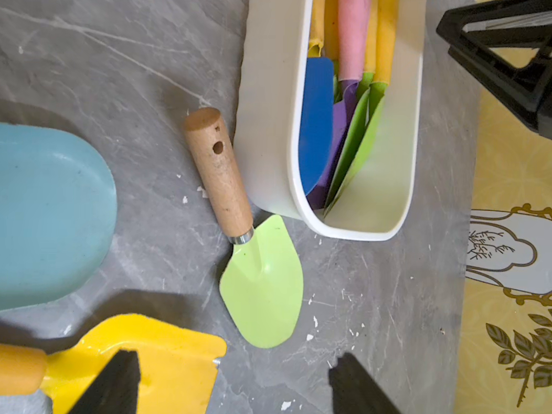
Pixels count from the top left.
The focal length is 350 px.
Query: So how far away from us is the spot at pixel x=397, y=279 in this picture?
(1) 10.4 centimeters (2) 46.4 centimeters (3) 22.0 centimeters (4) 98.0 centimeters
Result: 2
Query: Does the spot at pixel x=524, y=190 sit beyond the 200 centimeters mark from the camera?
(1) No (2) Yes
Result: 1
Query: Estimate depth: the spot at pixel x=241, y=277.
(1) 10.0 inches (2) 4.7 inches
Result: 1
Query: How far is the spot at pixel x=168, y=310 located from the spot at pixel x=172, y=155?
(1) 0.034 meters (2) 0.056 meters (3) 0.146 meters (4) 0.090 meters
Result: 4
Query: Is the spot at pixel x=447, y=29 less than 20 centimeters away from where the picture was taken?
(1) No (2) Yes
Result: 1
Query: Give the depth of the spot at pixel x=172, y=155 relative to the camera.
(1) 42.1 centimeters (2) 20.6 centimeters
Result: 2
